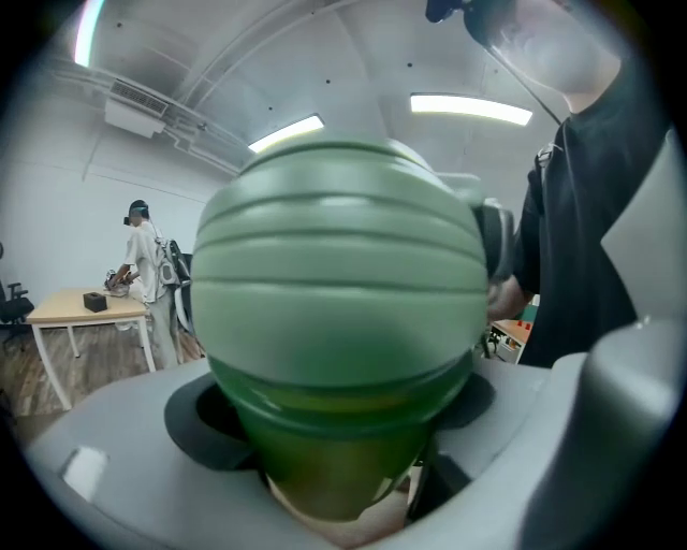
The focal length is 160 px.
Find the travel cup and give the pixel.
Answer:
(334, 452)

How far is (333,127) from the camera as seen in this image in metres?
2.317
